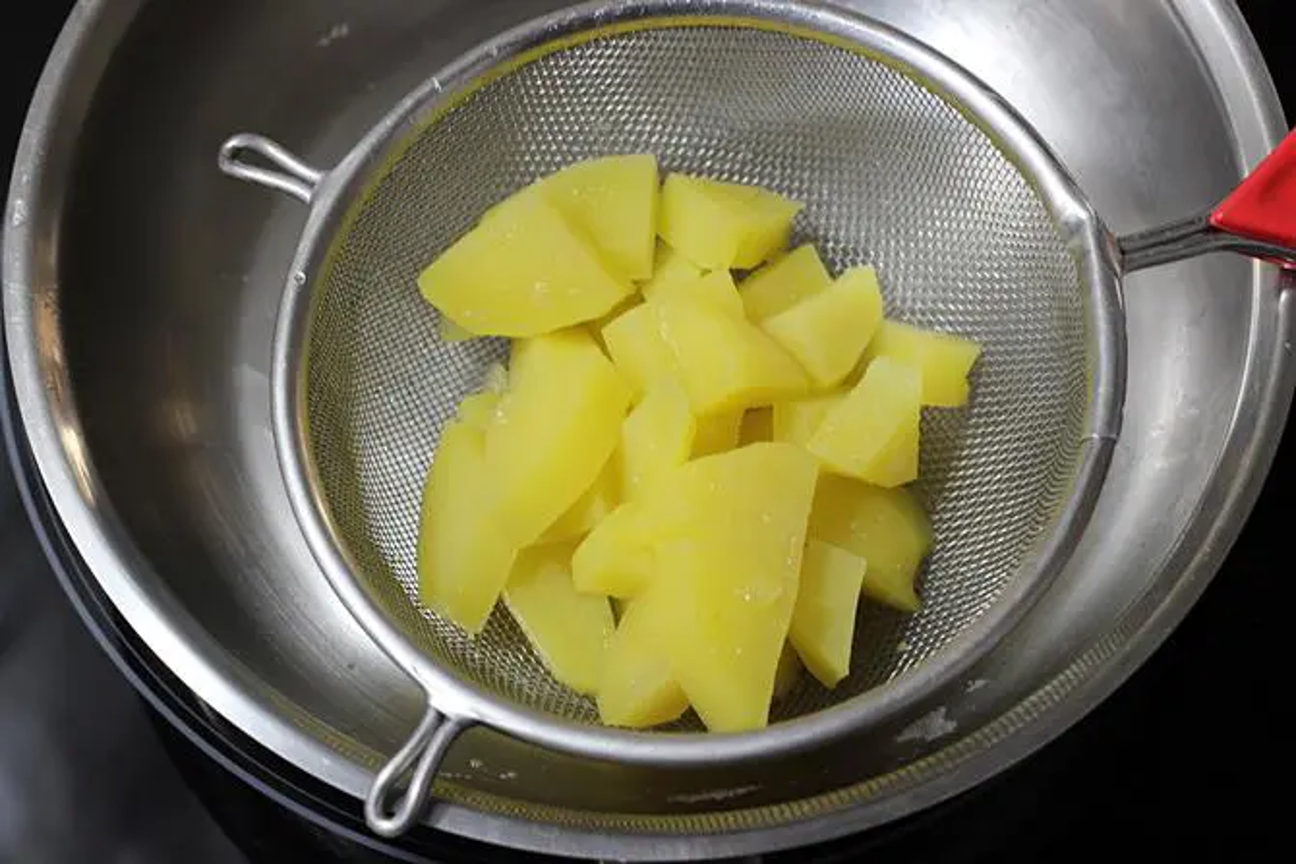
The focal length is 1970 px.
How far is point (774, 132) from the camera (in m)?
0.555
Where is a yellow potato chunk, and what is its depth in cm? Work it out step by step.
Pixel: (734, 576)
Opposite edges: (716, 731), (749, 447)
Span in pixels = √((749 − 716)² + (731 − 447)²) = 286 px
True span ≈ 6.7 cm
Depth = focal length × true span ÷ span in pixels = 1970 × 6.7 ÷ 286 = 46.2 cm
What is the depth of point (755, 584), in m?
0.460
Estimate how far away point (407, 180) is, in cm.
52.7
